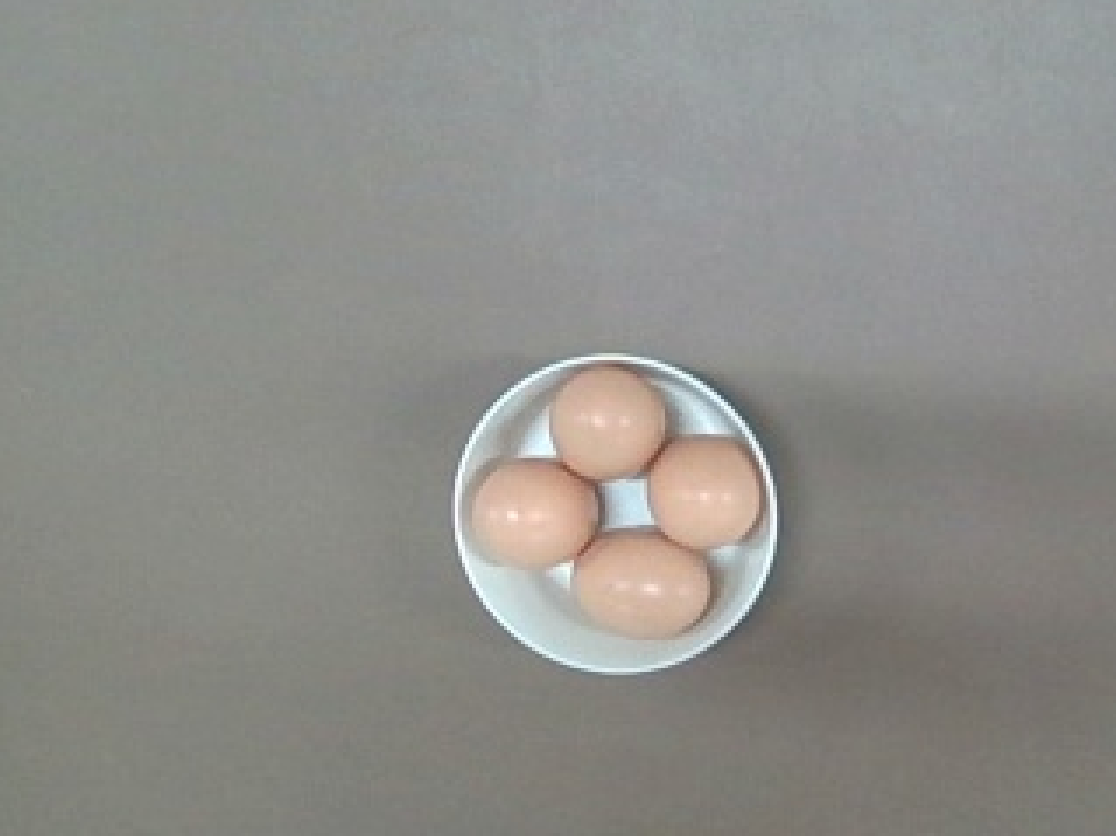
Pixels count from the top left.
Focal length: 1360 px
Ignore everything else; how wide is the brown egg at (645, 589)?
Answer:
1.9 in.
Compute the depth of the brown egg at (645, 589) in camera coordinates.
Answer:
19.5 in.
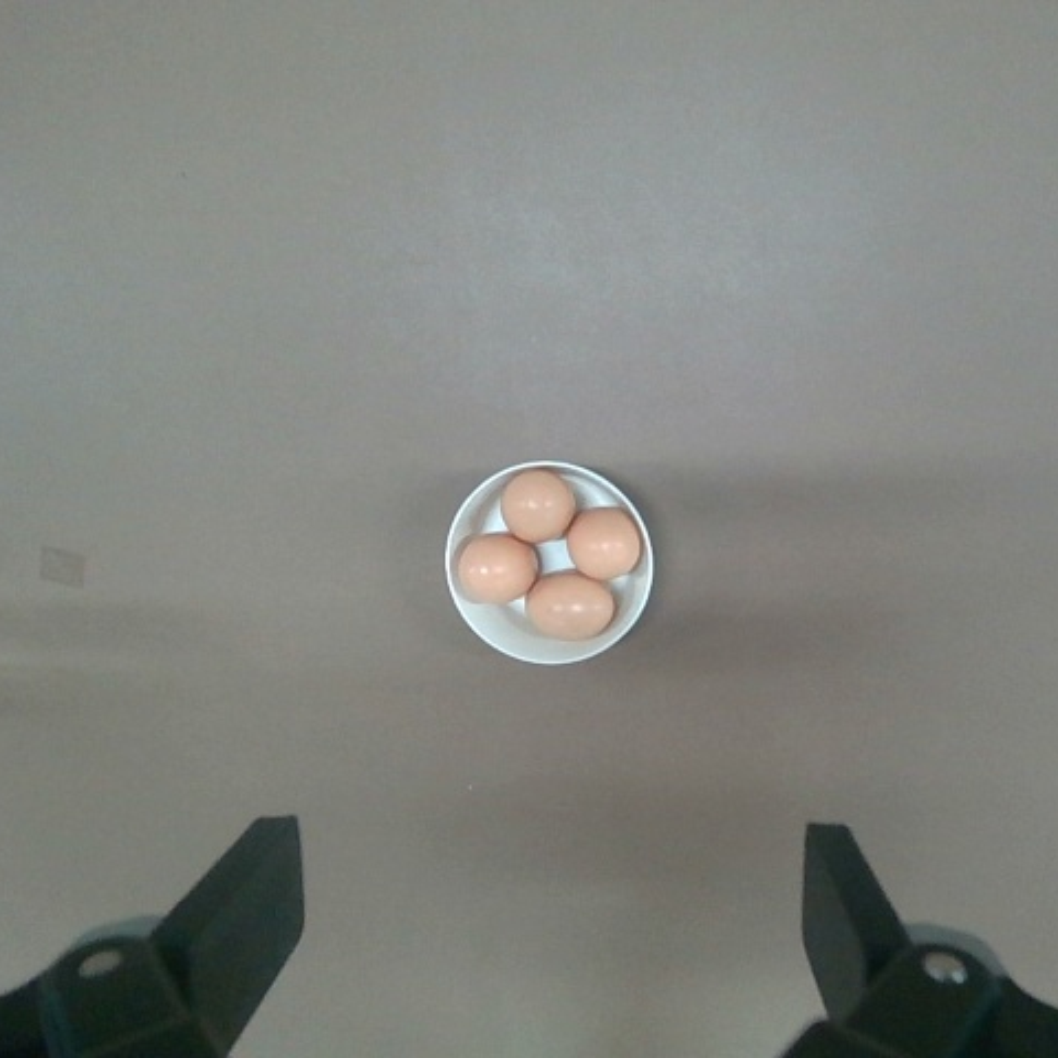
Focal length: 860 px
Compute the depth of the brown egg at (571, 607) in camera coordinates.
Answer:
19.3 in.
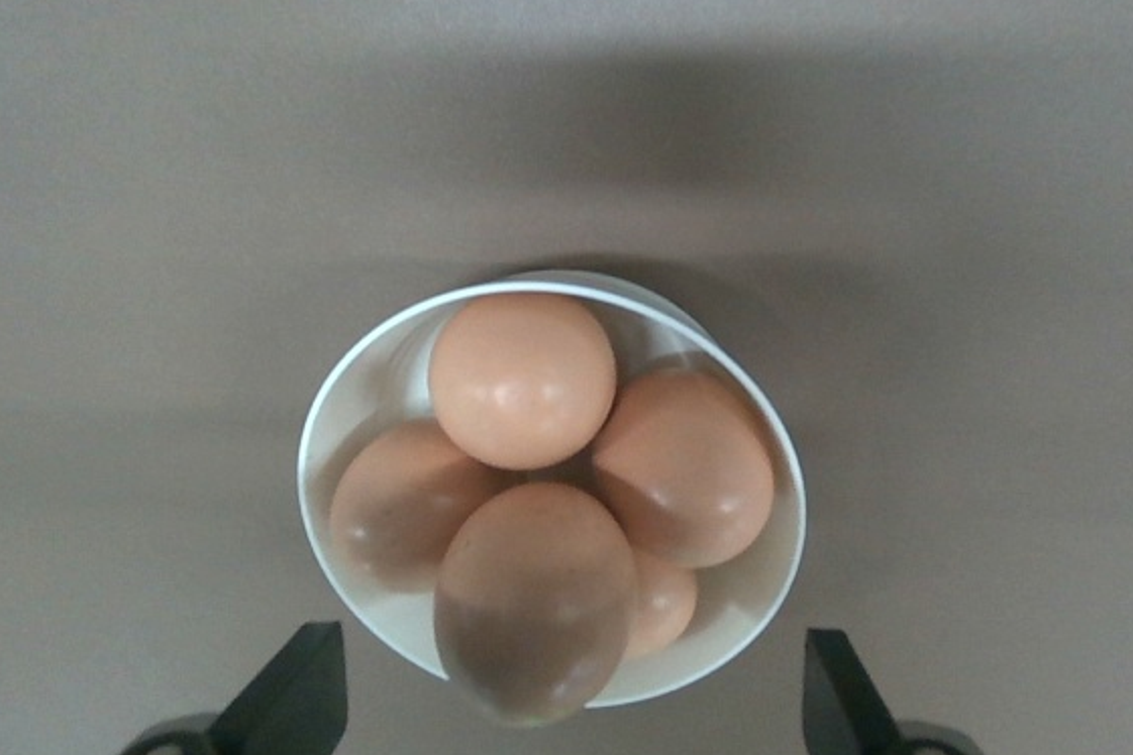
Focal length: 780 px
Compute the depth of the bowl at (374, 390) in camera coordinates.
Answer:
7.5 in.
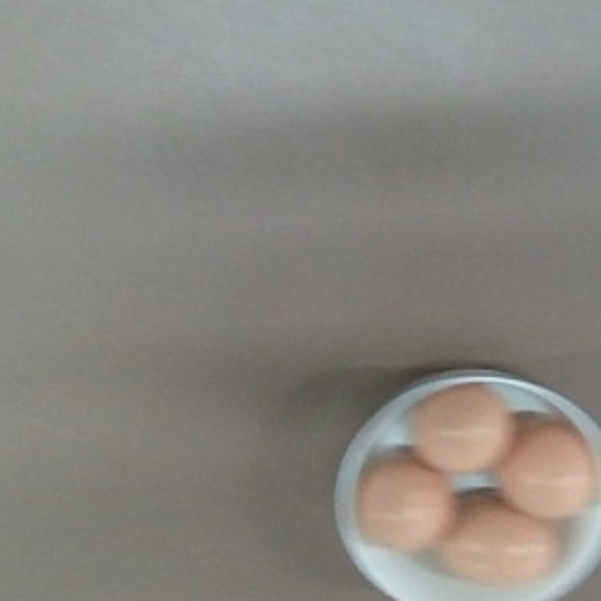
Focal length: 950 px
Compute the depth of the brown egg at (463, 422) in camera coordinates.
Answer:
15.5 in.
